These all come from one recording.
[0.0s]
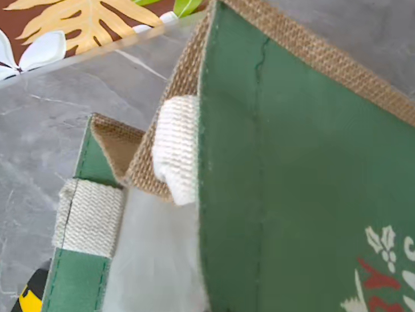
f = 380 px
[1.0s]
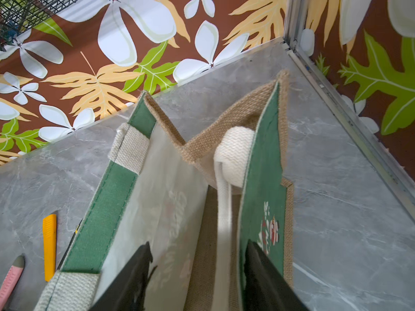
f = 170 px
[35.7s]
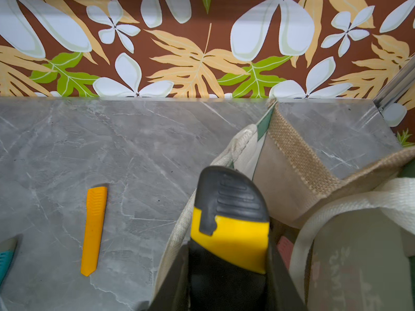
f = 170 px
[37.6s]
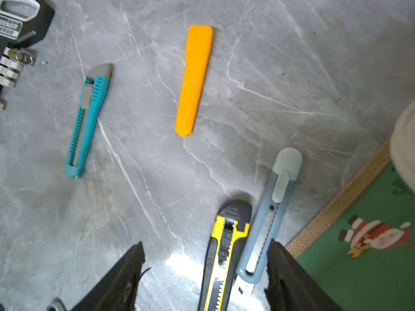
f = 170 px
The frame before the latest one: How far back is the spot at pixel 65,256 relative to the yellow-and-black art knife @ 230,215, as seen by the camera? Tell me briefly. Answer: The gap is 23 cm.
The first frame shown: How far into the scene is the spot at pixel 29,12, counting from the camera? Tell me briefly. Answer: Maybe 52 cm.
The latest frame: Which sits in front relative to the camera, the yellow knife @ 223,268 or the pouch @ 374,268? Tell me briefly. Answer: The pouch, by the look of it.
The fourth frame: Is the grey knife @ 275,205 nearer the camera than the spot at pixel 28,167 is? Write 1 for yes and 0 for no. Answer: 1
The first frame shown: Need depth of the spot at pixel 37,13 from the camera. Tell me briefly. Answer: Roughly 53 cm.
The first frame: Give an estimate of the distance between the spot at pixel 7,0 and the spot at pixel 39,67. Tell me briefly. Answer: Close to 13 cm.
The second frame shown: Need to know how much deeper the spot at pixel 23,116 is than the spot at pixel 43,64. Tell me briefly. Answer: Estimated 9 cm.
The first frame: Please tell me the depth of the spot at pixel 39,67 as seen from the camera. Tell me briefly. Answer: The depth is 62 cm.
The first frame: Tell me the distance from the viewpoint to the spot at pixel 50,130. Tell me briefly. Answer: It's 53 cm away.
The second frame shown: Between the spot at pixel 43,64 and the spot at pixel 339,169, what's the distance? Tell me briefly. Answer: The distance is about 66 cm.
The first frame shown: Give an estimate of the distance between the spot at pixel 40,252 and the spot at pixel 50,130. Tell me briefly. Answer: About 15 cm apart.
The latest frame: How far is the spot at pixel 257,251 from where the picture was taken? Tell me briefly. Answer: The camera is 20 cm from the spot at pixel 257,251.
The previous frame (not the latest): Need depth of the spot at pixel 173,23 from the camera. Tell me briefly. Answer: 37 cm, roughly.
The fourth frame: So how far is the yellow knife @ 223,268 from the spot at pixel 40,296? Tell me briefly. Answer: approx 26 cm
